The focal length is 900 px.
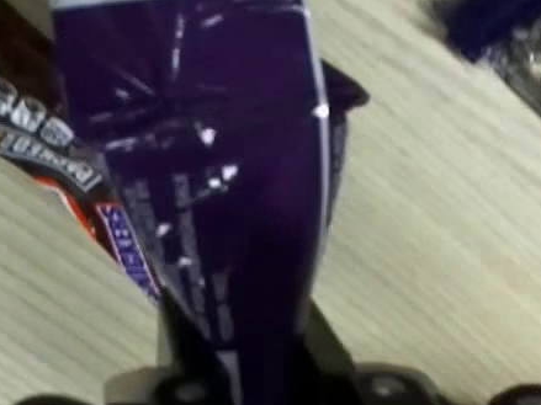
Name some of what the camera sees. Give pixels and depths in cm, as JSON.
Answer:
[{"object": "purple-wrapped bar", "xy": [201, 117], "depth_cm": 13.5}]

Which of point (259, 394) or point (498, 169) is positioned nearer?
point (259, 394)

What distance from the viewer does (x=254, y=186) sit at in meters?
0.139

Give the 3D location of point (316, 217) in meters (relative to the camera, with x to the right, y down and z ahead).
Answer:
(0.007, 0.002, 0.143)

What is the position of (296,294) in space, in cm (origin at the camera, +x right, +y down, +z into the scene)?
(0.4, 1.5, 14.5)

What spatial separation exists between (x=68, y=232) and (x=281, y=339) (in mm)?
124

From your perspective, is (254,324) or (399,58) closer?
(254,324)

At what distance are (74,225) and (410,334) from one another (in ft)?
0.335

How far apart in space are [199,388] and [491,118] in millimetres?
154

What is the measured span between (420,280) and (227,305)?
13.5 centimetres

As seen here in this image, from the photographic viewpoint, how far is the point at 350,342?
272 millimetres

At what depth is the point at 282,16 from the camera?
137 millimetres

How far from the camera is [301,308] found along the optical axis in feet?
0.479

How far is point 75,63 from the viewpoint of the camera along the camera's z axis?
132mm

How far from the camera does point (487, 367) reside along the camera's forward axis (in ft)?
0.913

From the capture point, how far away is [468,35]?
0.776 feet

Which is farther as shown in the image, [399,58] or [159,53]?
[399,58]

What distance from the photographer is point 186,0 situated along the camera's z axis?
0.440 feet
